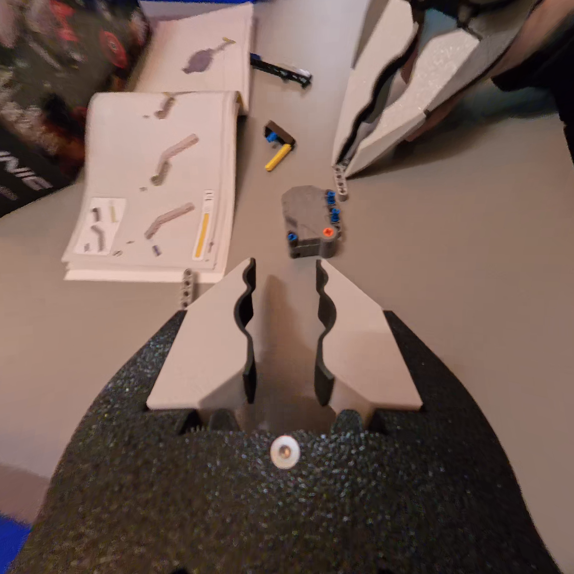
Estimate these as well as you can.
How far is it from pixel <561, 431> over to pixel <262, 168>?
A) 265 millimeters
B) 491 millimeters
A
is pixel <561, 431> further away than 50 millimeters from cam
A) Yes
B) No
A
Let me know the depth of pixel <78, 23>.
A) 648 millimeters
B) 452 millimeters
C) 219 millimeters
D) 315 millimeters
C
Of pixel <262, 168> and pixel <427, 96>, which lies nearer to the camera?
A) pixel <427, 96>
B) pixel <262, 168>
A
Camera-to-pixel <549, 326> range?
A) 150 millimeters
B) 700 millimeters
C) 324 millimeters
A
